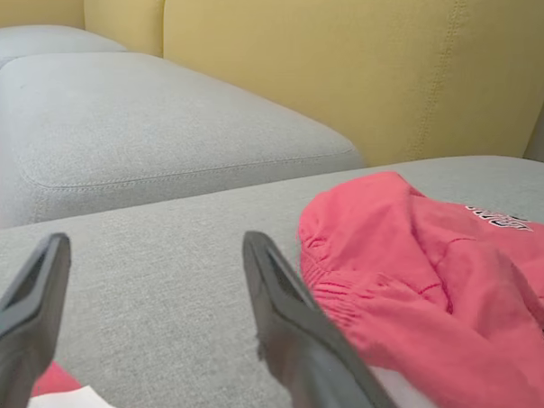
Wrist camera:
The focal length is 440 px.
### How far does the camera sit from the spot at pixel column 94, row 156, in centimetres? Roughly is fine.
56cm.

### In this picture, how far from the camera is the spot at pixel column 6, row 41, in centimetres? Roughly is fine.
165cm.

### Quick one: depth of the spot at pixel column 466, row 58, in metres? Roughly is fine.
0.75m.

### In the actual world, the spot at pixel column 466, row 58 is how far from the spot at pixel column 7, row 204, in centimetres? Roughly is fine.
71cm.

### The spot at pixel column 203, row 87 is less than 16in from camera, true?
No.

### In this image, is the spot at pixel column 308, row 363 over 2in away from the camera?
Yes.

